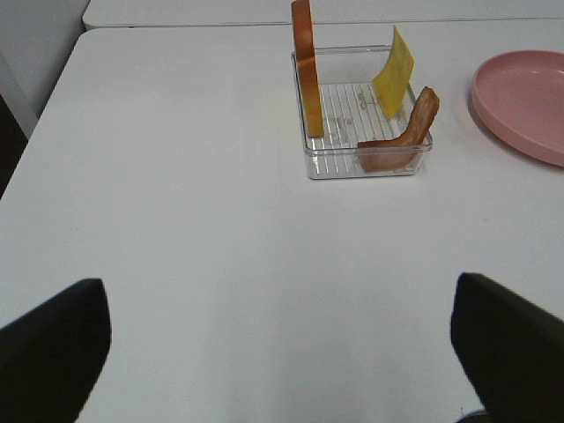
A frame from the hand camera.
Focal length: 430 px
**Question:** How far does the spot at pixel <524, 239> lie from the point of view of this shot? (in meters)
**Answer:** Roughly 0.431 meters.

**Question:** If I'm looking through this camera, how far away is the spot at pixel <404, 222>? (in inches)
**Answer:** Roughly 17.5 inches.

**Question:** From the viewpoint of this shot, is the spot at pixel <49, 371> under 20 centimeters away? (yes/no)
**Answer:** Yes.

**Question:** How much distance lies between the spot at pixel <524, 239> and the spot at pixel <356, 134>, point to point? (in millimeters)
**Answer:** About 212 millimeters, straight-line.

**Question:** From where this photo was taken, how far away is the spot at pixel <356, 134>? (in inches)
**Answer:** It's roughly 20.9 inches from the lens.

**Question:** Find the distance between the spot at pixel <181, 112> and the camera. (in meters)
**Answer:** Approximately 0.559 meters.

